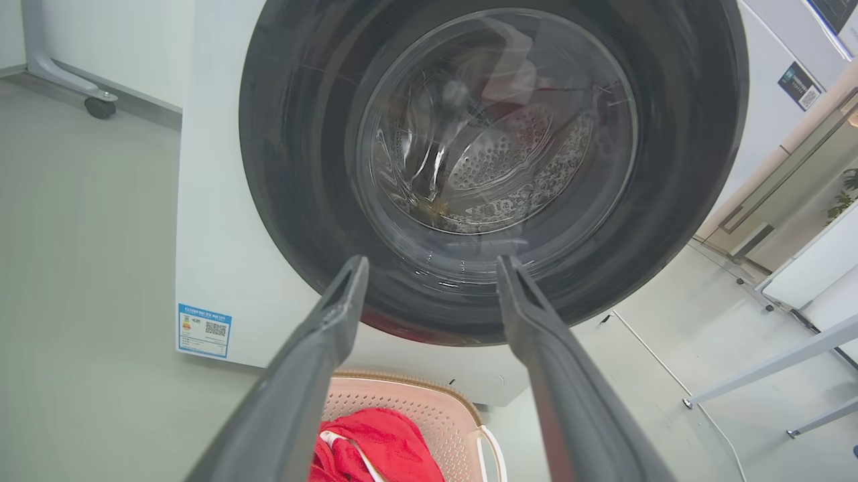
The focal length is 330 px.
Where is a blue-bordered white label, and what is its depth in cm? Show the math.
Location: (204, 325)
Edge pixels: (178, 327), (228, 335)
Span in pixels = sqrt((228 - 178)**2 + (335 - 327)**2) = 51 px
True span ~ 7.2 cm
Depth = focal length * true span / span in pixels = 330 * 7.2 / 51 = 46.6 cm
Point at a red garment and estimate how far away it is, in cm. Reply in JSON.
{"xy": [379, 429], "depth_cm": 47.5}
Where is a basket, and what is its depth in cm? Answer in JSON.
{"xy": [436, 407], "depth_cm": 52.3}
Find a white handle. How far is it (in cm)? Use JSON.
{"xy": [486, 434], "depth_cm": 47.4}
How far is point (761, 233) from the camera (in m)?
2.756
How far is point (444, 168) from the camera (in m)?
0.373
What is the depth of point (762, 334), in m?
1.821
